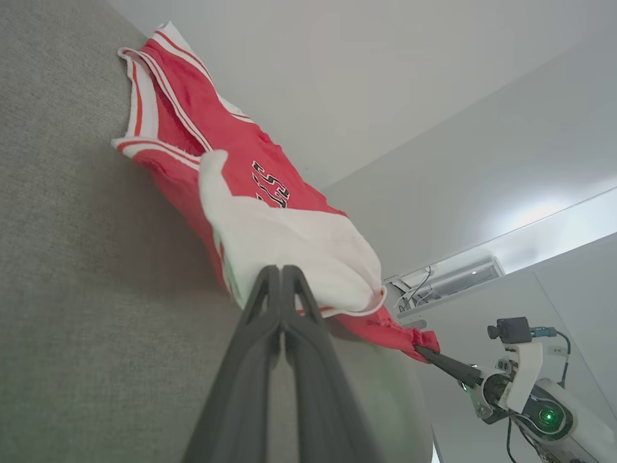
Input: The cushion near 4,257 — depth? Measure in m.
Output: 0.125 meters
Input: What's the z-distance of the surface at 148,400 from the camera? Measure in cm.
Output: 15.4 centimeters
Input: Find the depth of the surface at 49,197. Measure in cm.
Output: 15.2 centimeters
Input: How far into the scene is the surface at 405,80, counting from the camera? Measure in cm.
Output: 63.0 centimeters
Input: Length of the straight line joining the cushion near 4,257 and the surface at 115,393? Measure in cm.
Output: 8.0 centimeters
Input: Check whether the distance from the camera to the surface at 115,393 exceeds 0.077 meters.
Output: yep
